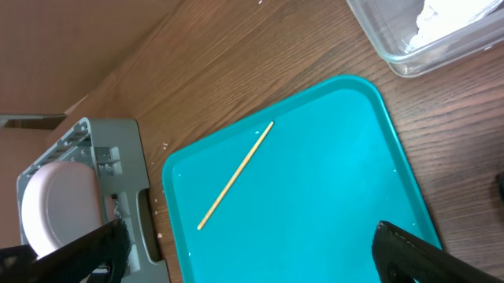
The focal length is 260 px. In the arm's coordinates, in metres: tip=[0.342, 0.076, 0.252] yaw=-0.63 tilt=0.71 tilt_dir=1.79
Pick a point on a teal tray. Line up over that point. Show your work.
Teal tray: at (326, 183)
Going straight down, the gripper lands at: (366, 172)
Offset right in the image: about -0.049 m
Offset up in the image: about -0.018 m
Image right, in the arm's axes = (cos(yaw), sin(yaw)) = (cos(-0.63), sin(-0.63)) = (0.808, -0.589)
Image up, in the arm's axes = (-sin(yaw), cos(yaw)) = (0.589, 0.808)
Move = offset right * image right + offset up * image up = -0.049 * (0.808, -0.589) + (-0.018) * (0.589, 0.808) = (-0.050, 0.014) m
Target = tip + move = (0.342, 0.076) + (-0.050, 0.014) = (0.292, 0.090) m
Length of the move = sqrt((-0.050)^2 + 0.014^2) = 0.052 m
Already lined up (within 0.02 m)? 0.052 >= 0.02, so no
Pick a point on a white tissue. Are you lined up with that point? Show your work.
White tissue: at (446, 15)
Going straight down, the gripper lands at: (366, 172)
Offset right in the image: about 0.078 m
Offset up in the image: about 0.158 m
Image right, in the arm's axes = (cos(yaw), sin(yaw)) = (cos(-0.63), sin(-0.63)) = (0.808, -0.589)
Image up, in the arm's axes = (-sin(yaw), cos(yaw)) = (0.589, 0.808)
Move = offset right * image right + offset up * image up = 0.078 * (0.808, -0.589) + 0.158 * (0.589, 0.808) = (0.156, 0.082) m
Target = tip + move = (0.342, 0.076) + (0.156, 0.082) = (0.498, 0.158) m
Length of the move = sqrt(0.156^2 + 0.082^2) = 0.176 m
Lined up (within 0.02 m)? 0.176 >= 0.02, so no
